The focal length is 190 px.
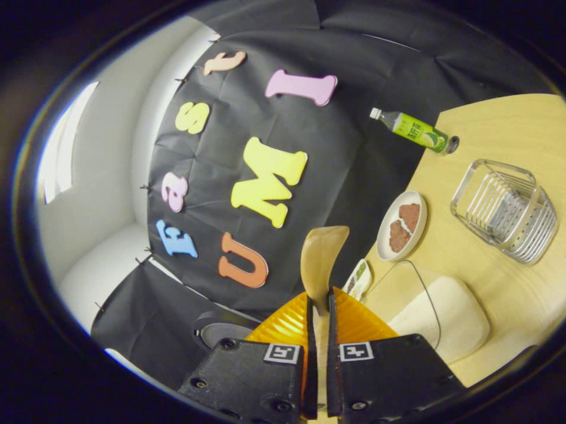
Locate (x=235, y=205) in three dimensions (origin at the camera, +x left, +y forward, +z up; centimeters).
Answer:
(23.2, 90.4, 3.4)

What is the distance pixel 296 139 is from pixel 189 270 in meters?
1.117

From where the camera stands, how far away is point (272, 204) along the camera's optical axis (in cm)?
84.1

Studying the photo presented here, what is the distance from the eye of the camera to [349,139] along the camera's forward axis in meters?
0.638

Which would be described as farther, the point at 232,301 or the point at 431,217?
the point at 232,301

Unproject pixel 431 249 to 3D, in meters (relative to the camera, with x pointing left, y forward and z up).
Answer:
(-0.312, 0.307, -0.093)

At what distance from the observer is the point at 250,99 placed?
28.72 inches

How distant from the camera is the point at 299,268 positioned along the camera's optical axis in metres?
0.872

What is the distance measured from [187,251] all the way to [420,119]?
4.817ft

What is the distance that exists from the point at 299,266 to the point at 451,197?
72.5 centimetres

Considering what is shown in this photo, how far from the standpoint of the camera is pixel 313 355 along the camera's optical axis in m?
0.060

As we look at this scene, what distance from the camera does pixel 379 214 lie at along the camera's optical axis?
68.8 cm

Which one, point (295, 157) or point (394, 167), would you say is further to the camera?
point (295, 157)

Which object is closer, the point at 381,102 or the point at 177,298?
the point at 381,102

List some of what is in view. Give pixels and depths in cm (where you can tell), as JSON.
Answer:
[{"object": "green bottle", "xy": [414, 131], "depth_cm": 33.2}, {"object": "wire chopstick holder", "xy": [505, 209]}, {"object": "wooden spoon", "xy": [321, 259], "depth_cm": 11.7}, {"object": "plate", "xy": [402, 227], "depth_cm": 46.7}]

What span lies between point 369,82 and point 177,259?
5.155 feet

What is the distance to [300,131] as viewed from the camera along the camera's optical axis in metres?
0.700

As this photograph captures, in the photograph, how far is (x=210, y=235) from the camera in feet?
3.315
